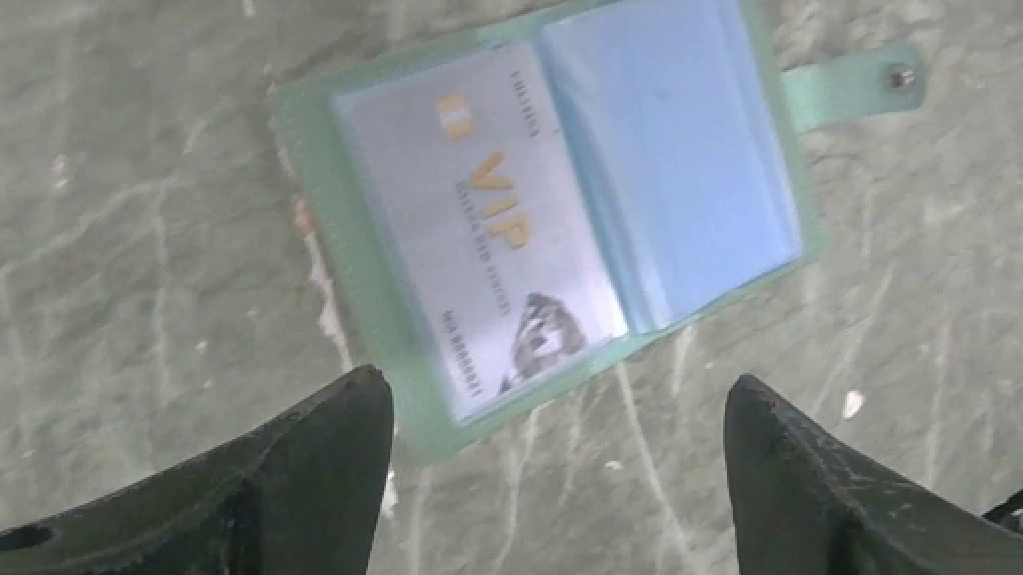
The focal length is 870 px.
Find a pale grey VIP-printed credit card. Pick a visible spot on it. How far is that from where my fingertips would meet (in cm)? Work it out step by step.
Where the fingertips would meet: at (555, 386), depth: about 14.9 cm
Pale grey VIP-printed credit card: at (448, 130), depth: about 22.4 cm
Forward = object depth - fingertip depth = 22.4 - 14.9 = 7.5 cm
Right of the fingertips: about -3.1 cm
Down from the fingertips: about -5.8 cm
Distance = sqrt(forward^2 + right^2 + down^2) = sqrt(7.5^2 + (-3.1)^2 + (-5.8)^2) = 10.0 cm
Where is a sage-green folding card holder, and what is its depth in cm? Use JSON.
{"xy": [866, 84], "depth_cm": 31.1}
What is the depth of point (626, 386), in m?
0.268
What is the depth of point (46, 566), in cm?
6.6
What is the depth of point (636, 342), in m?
0.262
